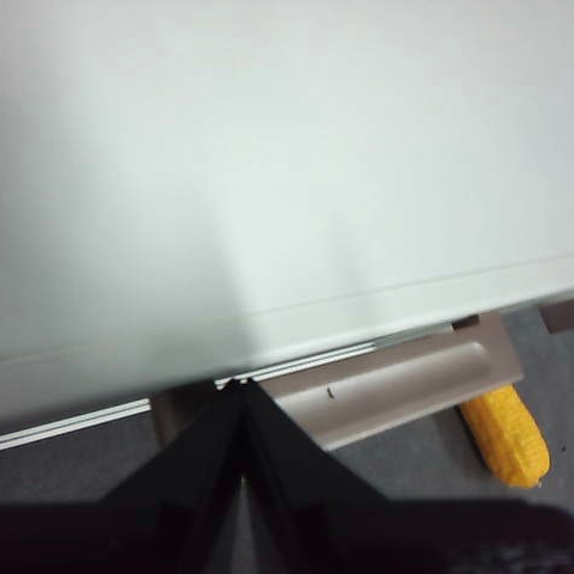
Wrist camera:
[request] Should the jaws be shifted right to match up with the yellow corn? Reply YES or NO.
[reply] YES
[request] What's the along-axis gap between the gripper tips and the yellow corn?
[reply] roughly 23.7cm
